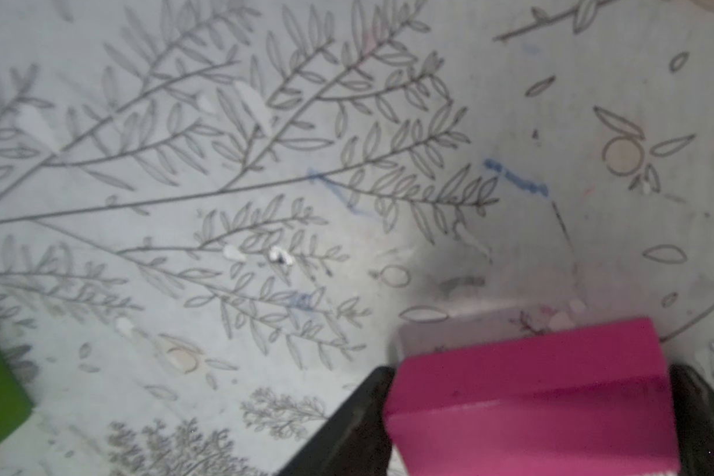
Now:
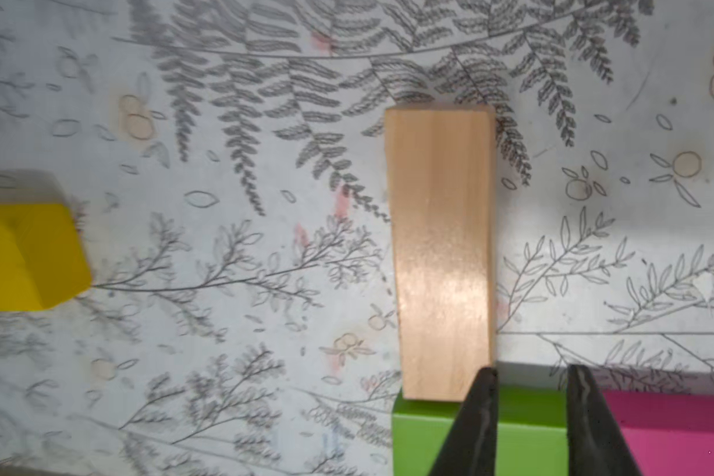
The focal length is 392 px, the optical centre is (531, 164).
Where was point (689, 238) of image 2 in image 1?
out of view
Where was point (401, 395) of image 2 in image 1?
out of view
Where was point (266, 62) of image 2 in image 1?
out of view
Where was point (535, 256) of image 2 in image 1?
out of view
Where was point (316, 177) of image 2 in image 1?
out of view
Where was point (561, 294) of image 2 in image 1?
out of view
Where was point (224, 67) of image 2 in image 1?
out of view
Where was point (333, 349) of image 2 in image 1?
out of view
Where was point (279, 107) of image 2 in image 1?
out of view
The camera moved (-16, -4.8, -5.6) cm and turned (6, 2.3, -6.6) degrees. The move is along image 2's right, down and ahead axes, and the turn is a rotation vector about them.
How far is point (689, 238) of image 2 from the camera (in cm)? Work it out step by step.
Same point in image 1: out of view, so can't triangulate
Depth ≈ 12.8 cm
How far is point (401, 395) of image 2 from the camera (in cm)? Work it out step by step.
Same point in image 1: out of view, so can't triangulate
Depth ≈ 13.2 cm
